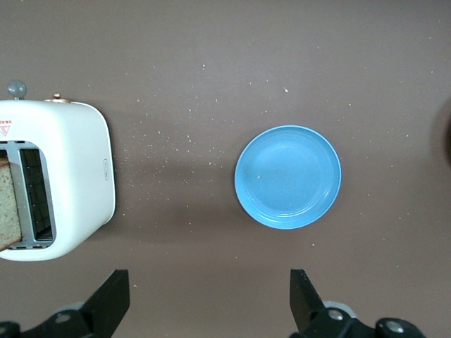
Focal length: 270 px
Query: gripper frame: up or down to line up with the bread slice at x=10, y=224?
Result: Down
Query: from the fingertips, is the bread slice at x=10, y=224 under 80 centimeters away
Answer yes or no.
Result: Yes
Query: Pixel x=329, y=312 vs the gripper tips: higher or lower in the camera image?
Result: Lower
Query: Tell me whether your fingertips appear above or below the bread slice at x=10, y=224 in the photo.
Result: Below
